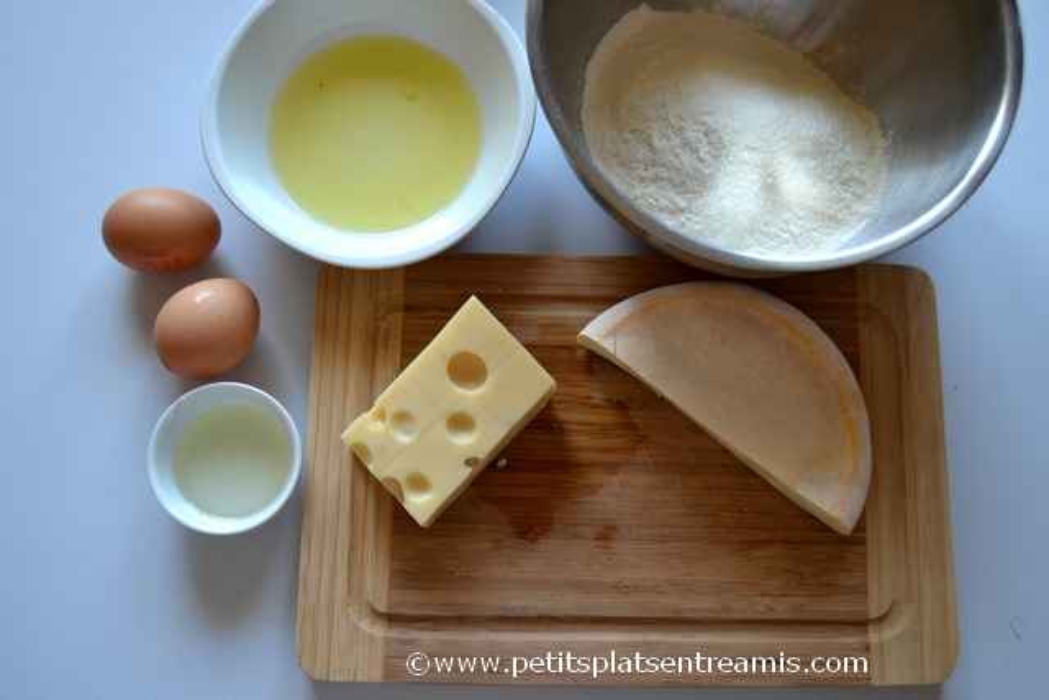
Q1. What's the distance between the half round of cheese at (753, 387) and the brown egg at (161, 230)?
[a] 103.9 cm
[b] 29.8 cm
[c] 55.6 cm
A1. b

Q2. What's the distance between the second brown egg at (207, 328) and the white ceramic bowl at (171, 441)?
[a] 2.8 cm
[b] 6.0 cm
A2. b

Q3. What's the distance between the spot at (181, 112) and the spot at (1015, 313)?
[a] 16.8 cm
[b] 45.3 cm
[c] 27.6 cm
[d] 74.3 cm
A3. b

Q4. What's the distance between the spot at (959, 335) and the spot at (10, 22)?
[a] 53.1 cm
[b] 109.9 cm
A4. a

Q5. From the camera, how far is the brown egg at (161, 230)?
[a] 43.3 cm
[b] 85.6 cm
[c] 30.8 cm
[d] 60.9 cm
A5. d

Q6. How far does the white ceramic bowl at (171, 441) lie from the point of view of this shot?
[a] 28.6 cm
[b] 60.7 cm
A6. b

